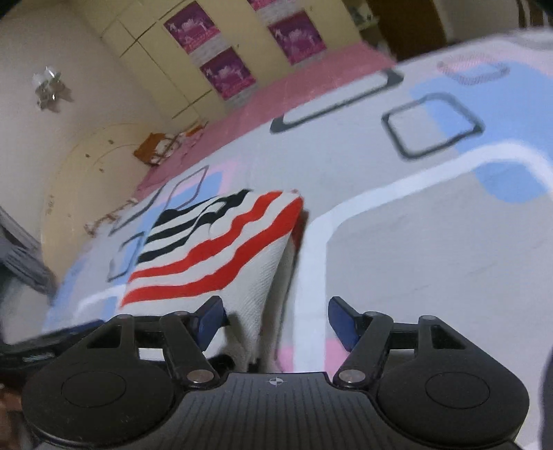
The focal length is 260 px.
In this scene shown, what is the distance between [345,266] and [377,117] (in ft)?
0.760

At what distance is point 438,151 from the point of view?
0.716 feet

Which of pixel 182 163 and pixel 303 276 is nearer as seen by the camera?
pixel 303 276

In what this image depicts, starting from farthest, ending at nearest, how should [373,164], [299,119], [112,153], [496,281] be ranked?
1. [112,153]
2. [299,119]
3. [373,164]
4. [496,281]

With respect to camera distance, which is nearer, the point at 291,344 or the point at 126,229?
the point at 291,344

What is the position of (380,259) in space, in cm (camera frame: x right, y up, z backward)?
(8.0, -1.4, -19.2)

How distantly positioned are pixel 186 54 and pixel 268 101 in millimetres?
1348

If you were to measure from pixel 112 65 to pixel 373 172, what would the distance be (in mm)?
2820

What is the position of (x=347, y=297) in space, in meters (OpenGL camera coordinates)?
(0.053, -0.043, -0.188)

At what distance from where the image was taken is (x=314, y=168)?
1.020 ft

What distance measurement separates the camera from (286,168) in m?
0.345

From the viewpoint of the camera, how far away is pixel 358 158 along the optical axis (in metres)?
0.279

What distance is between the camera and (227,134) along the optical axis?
1542 mm

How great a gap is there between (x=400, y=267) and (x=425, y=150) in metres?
0.143

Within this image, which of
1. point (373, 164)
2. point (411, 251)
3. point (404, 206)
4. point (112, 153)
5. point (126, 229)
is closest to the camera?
point (411, 251)

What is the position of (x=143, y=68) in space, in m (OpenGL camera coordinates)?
(-1.371, 1.764, -1.953)

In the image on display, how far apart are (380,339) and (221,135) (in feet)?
5.742

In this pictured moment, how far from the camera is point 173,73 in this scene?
2056mm

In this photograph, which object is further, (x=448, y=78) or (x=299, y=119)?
(x=299, y=119)

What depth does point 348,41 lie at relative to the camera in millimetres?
1822

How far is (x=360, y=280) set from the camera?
0.190 m

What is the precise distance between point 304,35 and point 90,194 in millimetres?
2204

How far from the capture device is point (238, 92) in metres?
2.256
